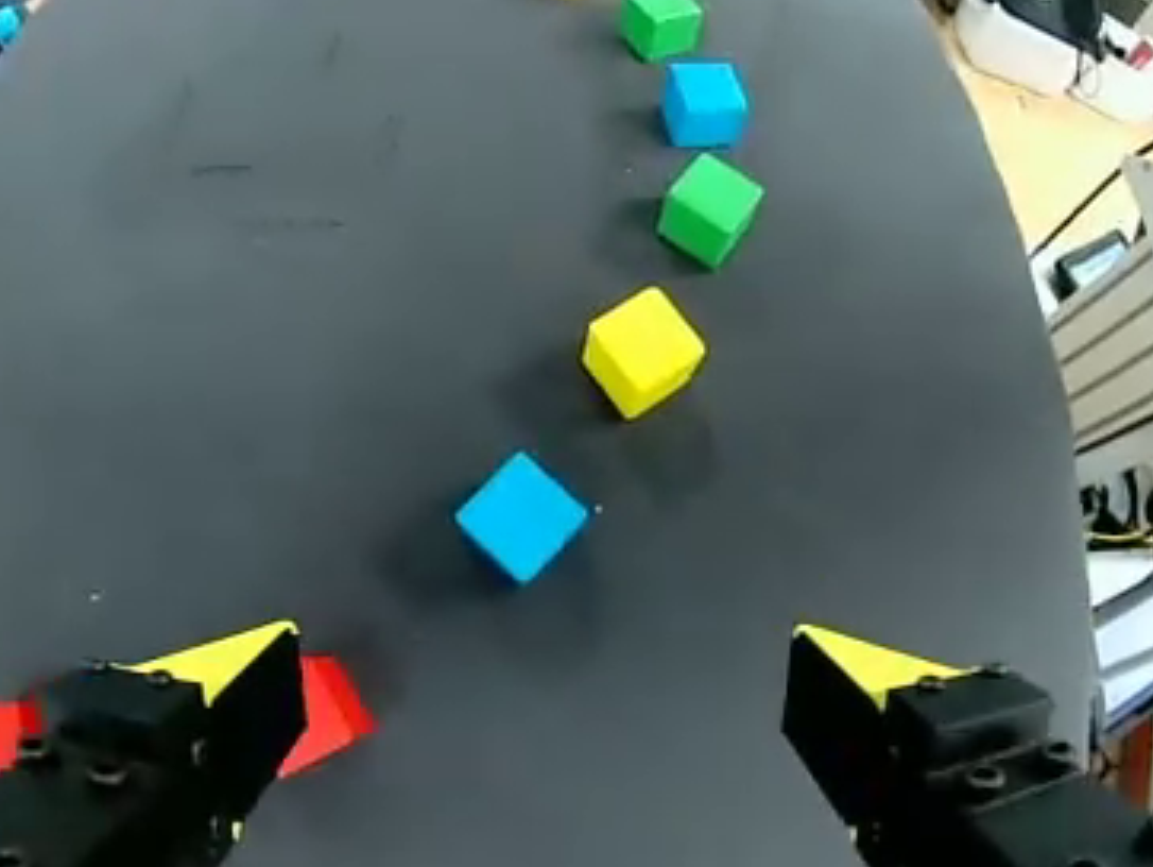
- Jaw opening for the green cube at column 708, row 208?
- The green cube at column 708, row 208: about 3.5 cm.
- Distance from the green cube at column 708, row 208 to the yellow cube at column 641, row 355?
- approx 7.1 cm
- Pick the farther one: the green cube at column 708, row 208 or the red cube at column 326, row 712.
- The green cube is farther.
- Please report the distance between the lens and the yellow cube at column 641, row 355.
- The camera is 22.6 cm from the yellow cube at column 641, row 355.
